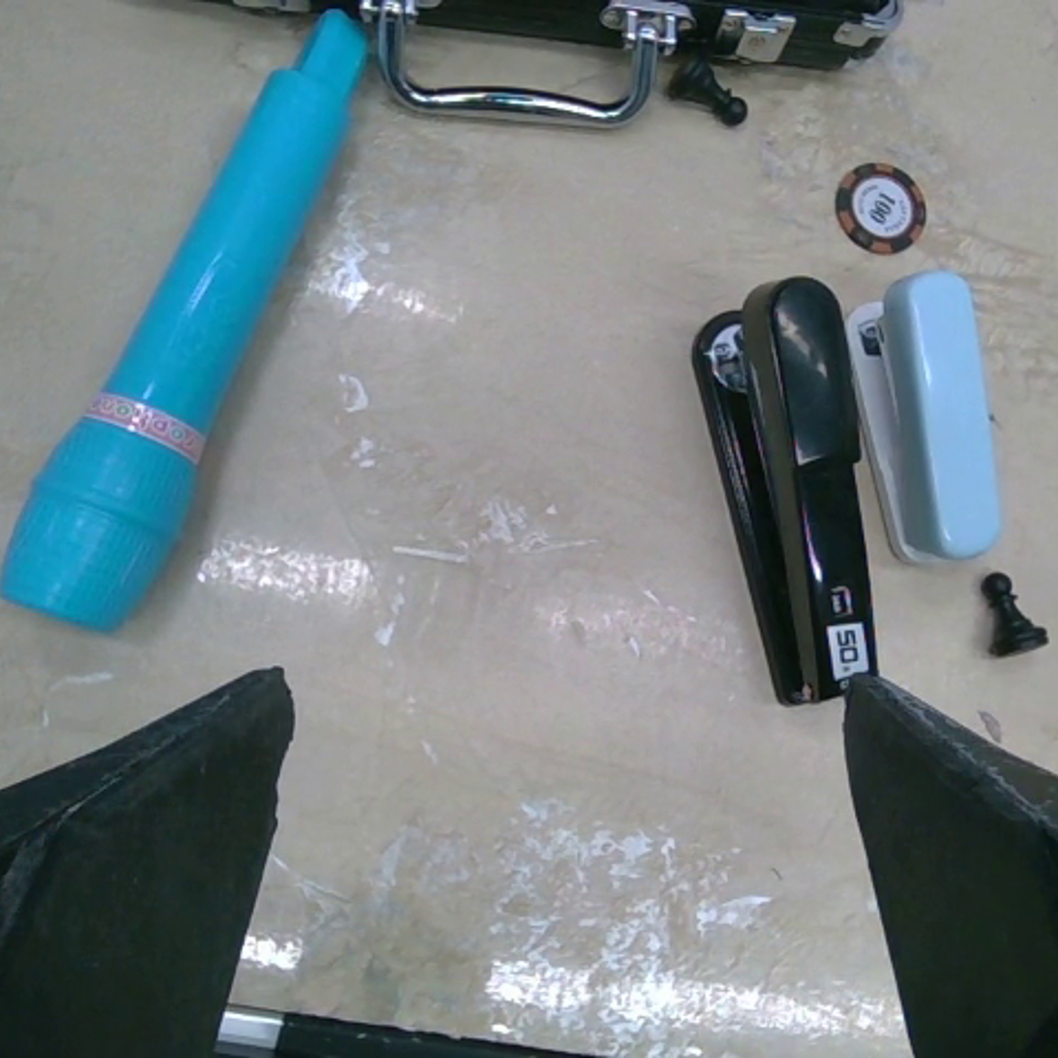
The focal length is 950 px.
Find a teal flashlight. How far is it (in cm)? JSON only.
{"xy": [188, 331], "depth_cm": 30.4}
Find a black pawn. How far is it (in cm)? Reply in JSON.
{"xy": [1008, 620], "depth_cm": 36.8}
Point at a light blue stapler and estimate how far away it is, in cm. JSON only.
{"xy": [931, 422], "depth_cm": 33.6}
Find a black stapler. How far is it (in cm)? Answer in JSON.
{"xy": [803, 497], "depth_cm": 31.5}
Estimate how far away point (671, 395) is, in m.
0.368
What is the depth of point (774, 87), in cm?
39.5
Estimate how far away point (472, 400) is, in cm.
35.3
